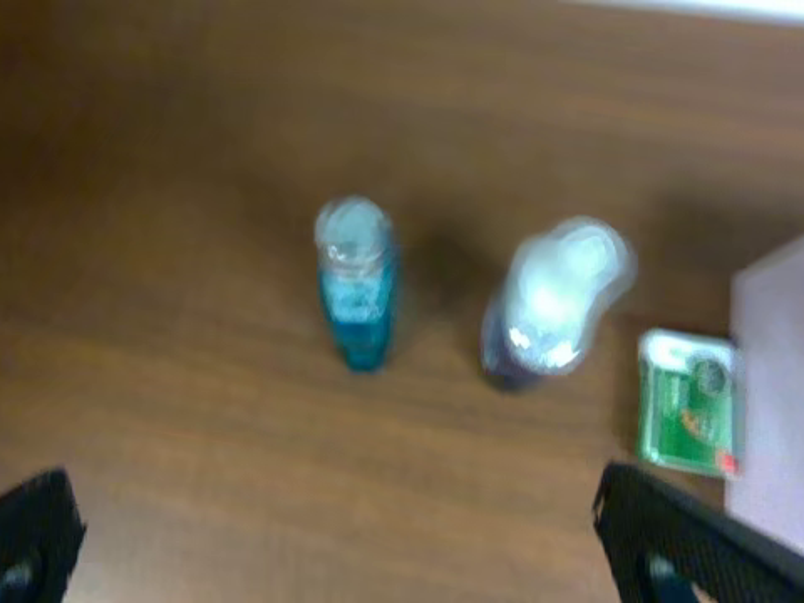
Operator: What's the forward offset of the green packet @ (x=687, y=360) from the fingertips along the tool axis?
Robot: 24.5cm
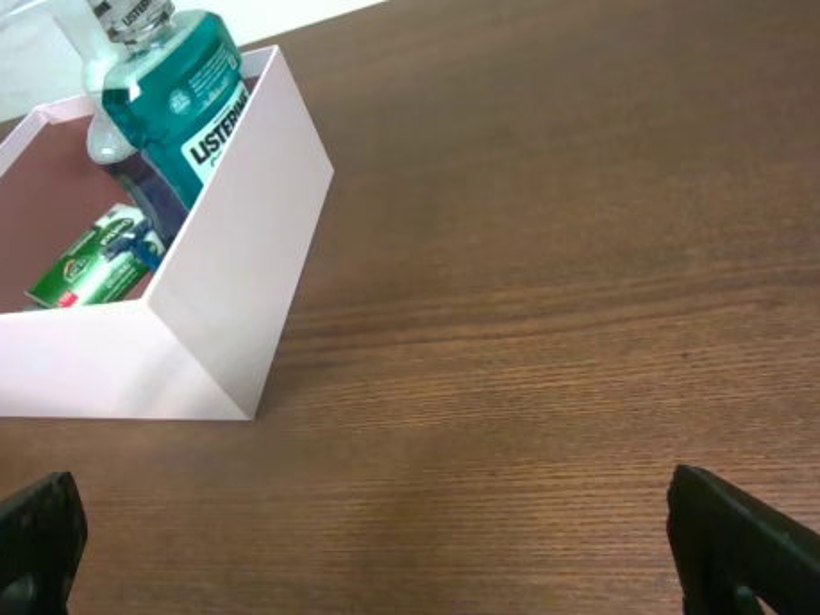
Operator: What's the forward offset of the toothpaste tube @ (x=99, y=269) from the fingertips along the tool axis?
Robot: 26.5cm
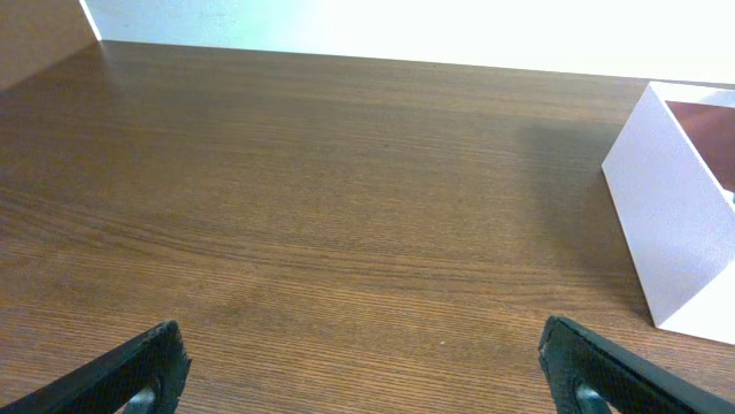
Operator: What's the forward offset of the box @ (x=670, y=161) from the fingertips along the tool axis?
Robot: 19.0cm
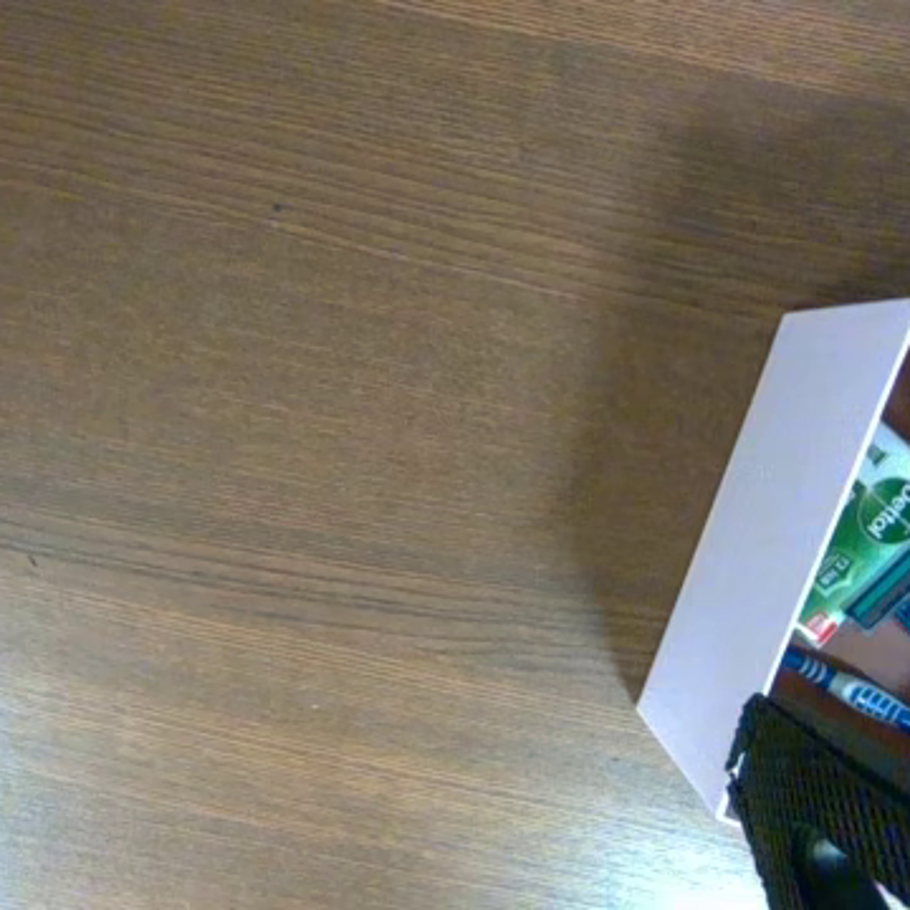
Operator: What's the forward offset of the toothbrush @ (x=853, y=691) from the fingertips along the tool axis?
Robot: 21.1cm
